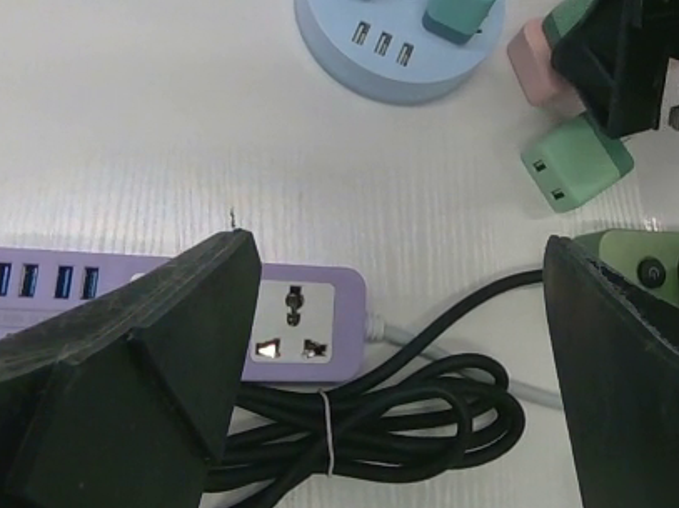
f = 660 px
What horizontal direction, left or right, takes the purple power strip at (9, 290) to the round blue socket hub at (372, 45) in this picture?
right
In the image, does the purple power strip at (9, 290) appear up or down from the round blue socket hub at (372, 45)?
down
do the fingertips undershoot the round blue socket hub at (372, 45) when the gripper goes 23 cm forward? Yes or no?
no
